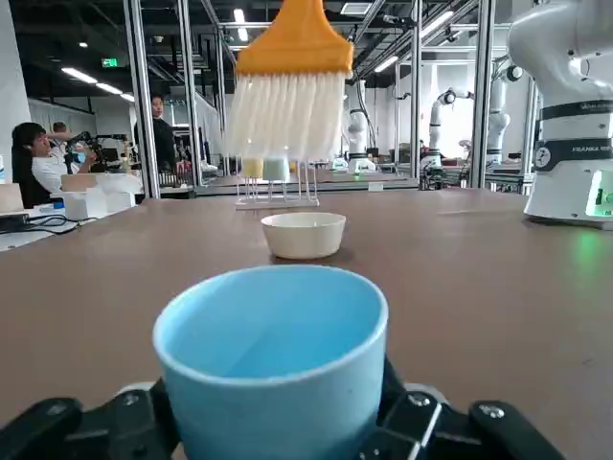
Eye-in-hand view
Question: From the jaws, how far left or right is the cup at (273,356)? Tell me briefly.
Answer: Roughly 0.5 cm to the left for the cup at (273,356).

